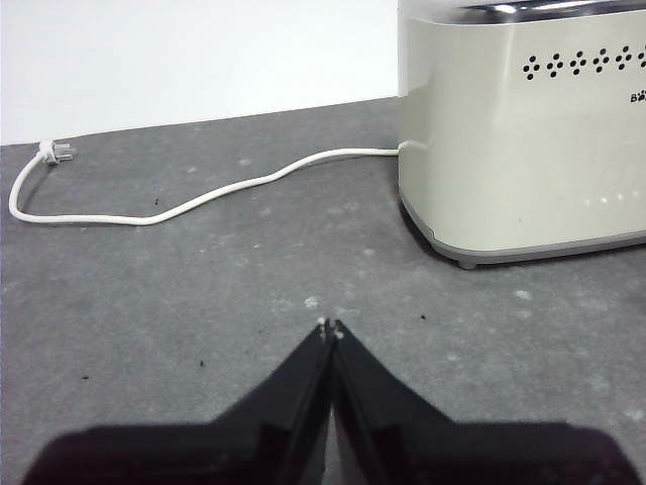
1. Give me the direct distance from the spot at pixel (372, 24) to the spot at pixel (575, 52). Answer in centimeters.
51.6 cm.
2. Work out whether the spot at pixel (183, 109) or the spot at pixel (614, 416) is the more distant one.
The spot at pixel (183, 109).
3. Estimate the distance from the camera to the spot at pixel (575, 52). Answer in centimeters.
25.0 cm.
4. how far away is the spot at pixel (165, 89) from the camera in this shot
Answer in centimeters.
69.6 cm.
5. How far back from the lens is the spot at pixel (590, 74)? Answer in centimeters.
25.7 cm.
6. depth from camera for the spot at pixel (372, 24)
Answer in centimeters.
70.7 cm.
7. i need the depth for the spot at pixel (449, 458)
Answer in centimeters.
5.3 cm.
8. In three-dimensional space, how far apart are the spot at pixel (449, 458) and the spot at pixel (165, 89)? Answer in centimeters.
74.1 cm.
